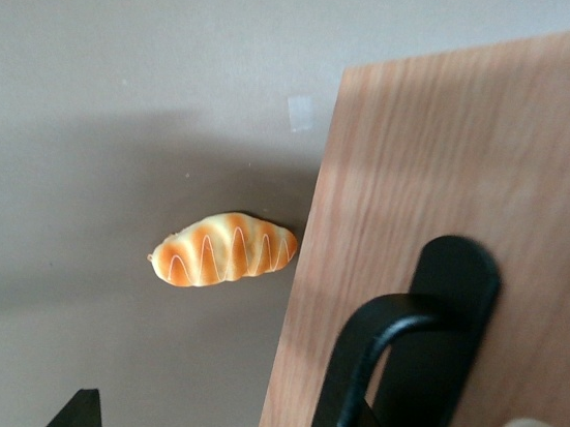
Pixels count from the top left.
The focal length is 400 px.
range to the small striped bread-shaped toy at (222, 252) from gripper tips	18.8 centimeters
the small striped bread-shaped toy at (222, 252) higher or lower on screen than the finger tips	higher
